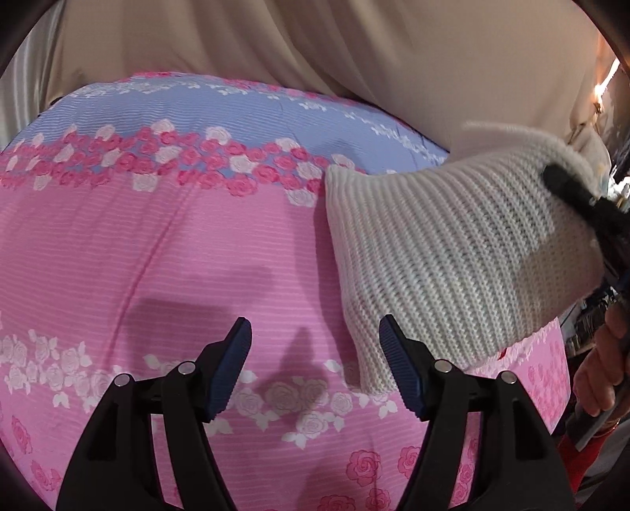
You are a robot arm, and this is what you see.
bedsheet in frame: yes
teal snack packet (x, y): not in view
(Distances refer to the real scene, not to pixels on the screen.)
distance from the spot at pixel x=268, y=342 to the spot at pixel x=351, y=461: 13 cm
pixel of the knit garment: x=452, y=252
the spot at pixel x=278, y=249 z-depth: 23 cm
